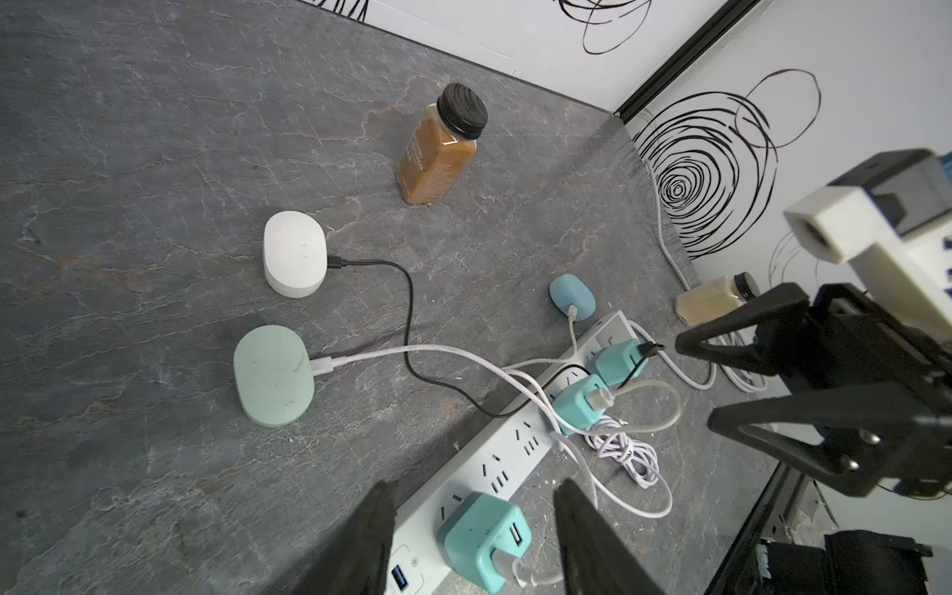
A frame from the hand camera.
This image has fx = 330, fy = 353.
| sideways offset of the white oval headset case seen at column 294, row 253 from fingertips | 12.6 cm to the left |
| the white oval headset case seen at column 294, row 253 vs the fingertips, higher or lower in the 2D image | higher |
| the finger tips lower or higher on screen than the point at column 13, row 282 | lower |
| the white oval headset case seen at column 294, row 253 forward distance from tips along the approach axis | 16.4 cm |
